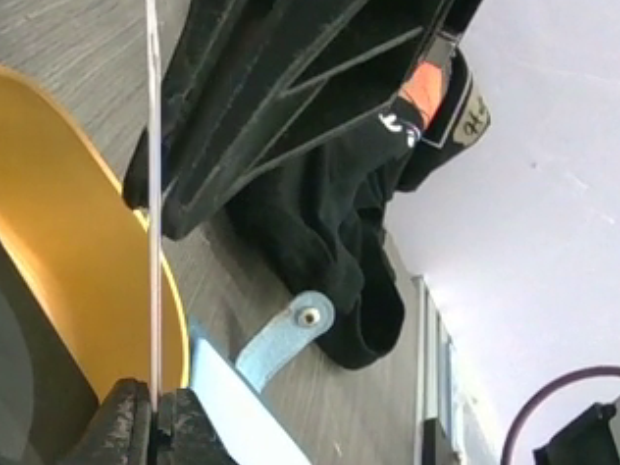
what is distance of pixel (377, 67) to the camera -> 8.9 in
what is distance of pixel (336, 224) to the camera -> 17.0 in
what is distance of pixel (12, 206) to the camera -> 8.9 in
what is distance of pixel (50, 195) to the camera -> 8.9 in
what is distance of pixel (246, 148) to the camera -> 7.4 in
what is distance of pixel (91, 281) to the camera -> 9.4 in
